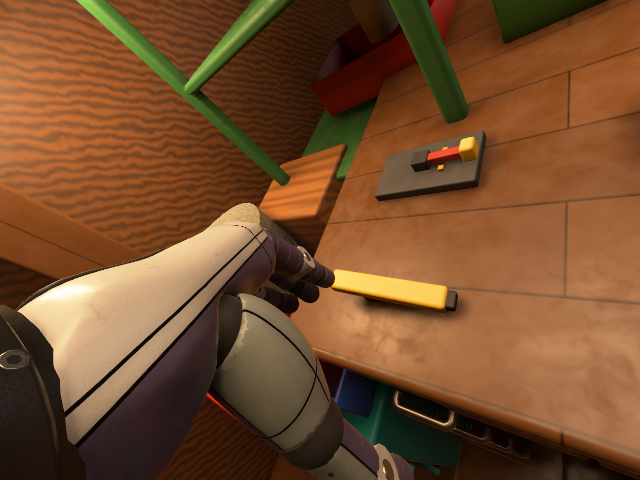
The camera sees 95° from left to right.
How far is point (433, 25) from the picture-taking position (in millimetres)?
493

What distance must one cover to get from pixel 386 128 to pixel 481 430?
111.9cm

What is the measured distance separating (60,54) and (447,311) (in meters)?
1.369

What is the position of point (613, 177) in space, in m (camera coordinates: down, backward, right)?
(-0.081, -0.378, 0.379)

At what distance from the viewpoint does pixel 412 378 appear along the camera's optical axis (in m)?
0.402

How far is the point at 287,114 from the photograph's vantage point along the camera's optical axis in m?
1.648

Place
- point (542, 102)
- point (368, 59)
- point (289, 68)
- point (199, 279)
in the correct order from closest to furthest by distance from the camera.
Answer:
point (199, 279) → point (542, 102) → point (368, 59) → point (289, 68)

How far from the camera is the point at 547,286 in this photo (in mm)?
360

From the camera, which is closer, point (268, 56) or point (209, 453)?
point (209, 453)

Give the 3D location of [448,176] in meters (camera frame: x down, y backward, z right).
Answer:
(-0.113, -0.522, 0.229)

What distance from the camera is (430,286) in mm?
425

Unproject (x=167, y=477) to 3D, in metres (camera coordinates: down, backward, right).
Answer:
(0.934, -1.151, -0.600)

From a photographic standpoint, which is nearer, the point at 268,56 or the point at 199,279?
the point at 199,279

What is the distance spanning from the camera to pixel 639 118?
1.299 ft

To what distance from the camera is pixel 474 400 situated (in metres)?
0.346

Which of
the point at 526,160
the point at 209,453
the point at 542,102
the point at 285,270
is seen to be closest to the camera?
the point at 285,270

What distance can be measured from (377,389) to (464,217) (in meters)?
0.515

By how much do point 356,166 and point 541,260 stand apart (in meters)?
0.481

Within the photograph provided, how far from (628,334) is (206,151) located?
4.556 feet

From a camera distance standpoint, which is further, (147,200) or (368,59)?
(147,200)

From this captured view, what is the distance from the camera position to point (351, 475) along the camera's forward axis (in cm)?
9.3

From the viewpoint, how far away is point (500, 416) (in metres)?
0.325

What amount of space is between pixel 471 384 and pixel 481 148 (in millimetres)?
385
